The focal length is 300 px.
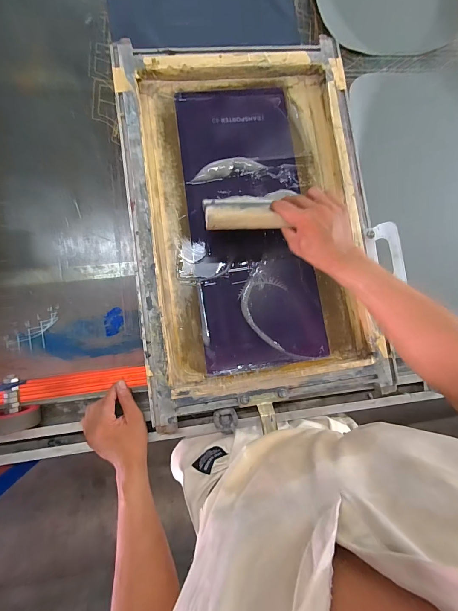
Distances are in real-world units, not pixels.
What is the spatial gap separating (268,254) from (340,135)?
0.258 m

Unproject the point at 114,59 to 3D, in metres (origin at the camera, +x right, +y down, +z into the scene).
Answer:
(-0.202, -0.433, 0.522)

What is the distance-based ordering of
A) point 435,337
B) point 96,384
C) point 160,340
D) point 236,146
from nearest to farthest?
point 435,337
point 160,340
point 236,146
point 96,384

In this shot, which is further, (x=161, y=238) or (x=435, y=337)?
(x=161, y=238)

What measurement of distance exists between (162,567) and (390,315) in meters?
0.433

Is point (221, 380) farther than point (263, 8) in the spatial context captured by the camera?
No

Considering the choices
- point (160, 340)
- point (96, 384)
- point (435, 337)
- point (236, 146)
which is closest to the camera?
point (435, 337)

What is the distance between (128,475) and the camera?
1.457 feet

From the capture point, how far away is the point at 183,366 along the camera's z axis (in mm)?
518

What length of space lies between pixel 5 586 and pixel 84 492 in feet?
1.402

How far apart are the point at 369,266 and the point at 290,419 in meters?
0.295

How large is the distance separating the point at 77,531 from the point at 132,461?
119.9 centimetres

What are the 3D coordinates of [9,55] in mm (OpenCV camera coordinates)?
(-389, -444, 531)

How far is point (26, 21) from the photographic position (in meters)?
0.542

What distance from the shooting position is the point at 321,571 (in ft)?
0.541

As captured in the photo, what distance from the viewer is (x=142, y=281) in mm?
500

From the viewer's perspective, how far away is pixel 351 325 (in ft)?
1.796

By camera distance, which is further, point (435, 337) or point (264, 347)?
point (264, 347)

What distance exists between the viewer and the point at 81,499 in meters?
1.292

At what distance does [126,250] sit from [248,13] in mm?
533

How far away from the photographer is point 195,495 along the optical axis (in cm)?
44.8

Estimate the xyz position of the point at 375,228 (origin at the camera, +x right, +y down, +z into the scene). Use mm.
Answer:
(260, -138, 526)

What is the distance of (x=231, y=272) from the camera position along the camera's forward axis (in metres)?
0.537
